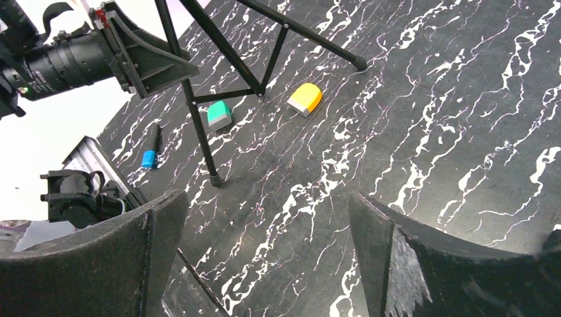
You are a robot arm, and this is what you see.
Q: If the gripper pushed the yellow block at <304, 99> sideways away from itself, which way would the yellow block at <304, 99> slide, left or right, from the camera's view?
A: right
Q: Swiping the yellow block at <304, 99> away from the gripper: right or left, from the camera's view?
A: right
